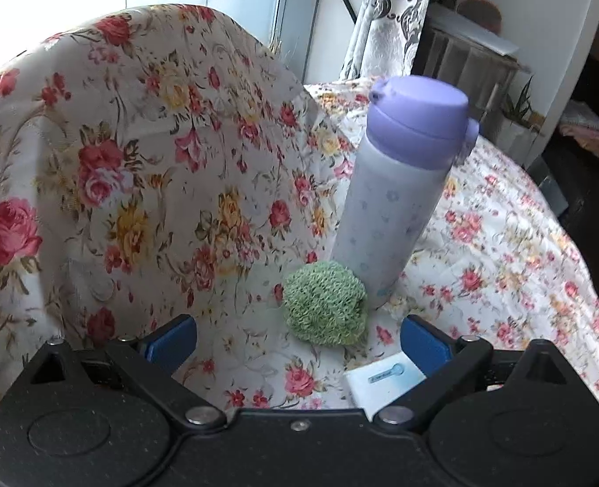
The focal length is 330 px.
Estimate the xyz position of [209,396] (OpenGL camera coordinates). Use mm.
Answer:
(-56, -94, -182)

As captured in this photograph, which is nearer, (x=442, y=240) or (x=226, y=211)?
(x=226, y=211)

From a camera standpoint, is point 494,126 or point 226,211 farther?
point 494,126

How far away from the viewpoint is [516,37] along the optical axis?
694mm

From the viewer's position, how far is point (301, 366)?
22.9cm

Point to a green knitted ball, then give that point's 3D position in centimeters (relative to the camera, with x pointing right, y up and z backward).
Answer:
(325, 302), at (1.7, -3.8, -21.2)

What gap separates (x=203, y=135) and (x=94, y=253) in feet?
0.33

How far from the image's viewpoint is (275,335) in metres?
0.23

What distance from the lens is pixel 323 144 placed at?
1.069 ft

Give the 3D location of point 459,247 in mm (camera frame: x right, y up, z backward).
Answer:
(163, -4, -308)

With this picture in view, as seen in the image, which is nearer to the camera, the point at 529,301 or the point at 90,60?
the point at 90,60

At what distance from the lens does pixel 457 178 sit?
0.40 metres

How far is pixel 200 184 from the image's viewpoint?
7.06 inches

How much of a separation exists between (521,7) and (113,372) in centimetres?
118.3

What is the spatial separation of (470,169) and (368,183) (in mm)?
361

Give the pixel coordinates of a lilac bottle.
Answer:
[398,193]

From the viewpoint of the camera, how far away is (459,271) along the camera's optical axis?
11.88 inches

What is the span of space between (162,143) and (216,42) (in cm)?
11.1

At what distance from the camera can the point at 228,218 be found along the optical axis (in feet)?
0.68
